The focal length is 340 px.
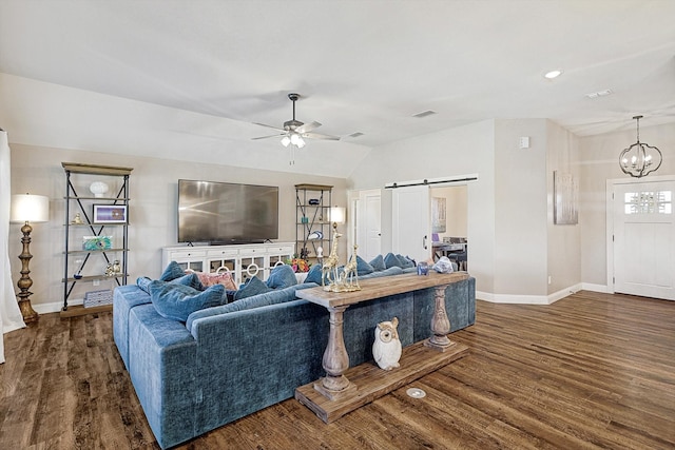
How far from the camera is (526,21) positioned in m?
2.74

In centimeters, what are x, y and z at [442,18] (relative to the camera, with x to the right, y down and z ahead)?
(84, -165, 268)

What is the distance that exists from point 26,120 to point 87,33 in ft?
7.93

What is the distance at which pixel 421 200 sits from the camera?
641 centimetres

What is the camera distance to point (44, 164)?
15.8ft

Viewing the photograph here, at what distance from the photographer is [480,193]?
18.1 ft

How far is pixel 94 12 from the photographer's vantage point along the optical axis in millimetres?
2592

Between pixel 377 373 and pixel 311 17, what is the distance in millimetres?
2899

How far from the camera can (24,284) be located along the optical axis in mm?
4418

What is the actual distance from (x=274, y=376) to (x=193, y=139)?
4.54 meters

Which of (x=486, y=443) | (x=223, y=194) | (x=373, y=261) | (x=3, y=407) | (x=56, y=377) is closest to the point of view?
(x=486, y=443)

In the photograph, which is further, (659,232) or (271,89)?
(659,232)

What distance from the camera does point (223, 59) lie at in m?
3.35

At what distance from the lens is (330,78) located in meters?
3.84

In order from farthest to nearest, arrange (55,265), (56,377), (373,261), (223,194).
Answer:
(223,194), (55,265), (373,261), (56,377)

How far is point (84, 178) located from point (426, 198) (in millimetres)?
5631

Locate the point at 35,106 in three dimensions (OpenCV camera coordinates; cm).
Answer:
(-378, -148, 421)

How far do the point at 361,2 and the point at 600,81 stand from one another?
3.23 metres

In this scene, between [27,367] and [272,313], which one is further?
[27,367]

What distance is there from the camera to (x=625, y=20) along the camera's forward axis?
273cm

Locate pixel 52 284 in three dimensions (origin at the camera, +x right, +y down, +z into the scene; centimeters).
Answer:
(-413, 86, 488)

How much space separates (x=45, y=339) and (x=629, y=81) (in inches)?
285

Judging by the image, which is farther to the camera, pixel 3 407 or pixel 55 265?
pixel 55 265
